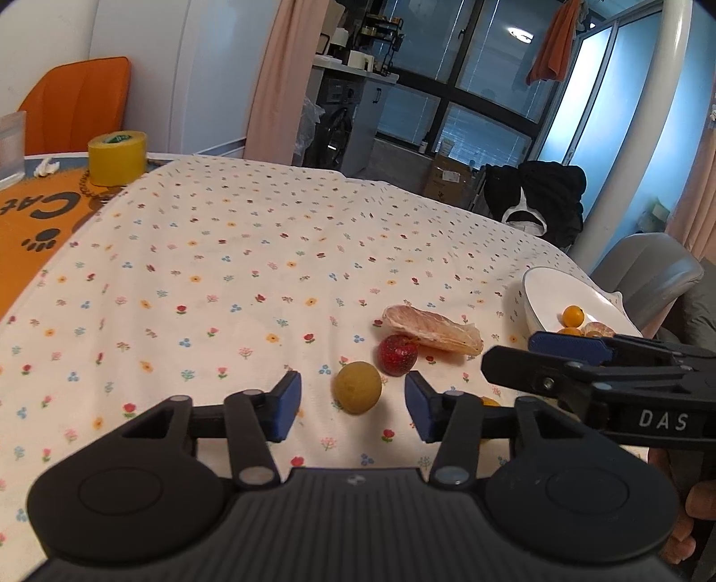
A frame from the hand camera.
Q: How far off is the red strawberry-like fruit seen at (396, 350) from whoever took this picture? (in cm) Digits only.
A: 20.1
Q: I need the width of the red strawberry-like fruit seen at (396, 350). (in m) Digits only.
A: 0.025
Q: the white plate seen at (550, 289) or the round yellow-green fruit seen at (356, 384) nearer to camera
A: round yellow-green fruit
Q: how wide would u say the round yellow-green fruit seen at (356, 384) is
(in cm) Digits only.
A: 2.7
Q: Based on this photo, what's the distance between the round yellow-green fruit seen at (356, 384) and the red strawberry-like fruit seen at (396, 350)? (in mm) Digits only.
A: 41
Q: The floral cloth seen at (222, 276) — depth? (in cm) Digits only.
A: 23.2
